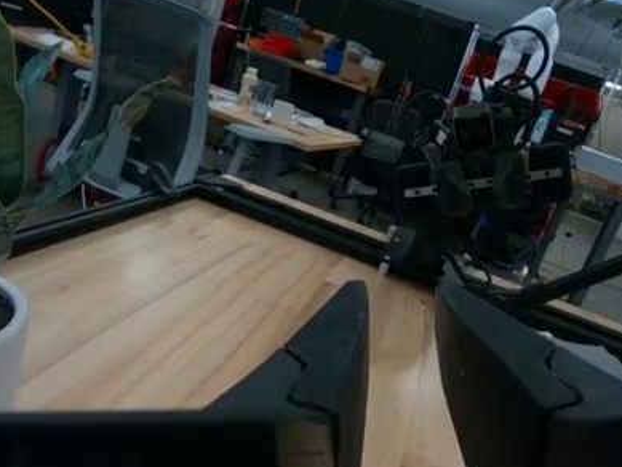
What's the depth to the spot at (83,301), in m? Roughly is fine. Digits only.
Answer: 0.47
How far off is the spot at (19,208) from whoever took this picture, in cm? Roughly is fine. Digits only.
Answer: 28
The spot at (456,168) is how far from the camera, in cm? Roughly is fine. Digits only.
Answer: 56
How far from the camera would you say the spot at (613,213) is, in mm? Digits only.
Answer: 2196
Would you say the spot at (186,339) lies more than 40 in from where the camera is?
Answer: no
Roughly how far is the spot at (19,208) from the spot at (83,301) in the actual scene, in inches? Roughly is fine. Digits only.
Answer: 8
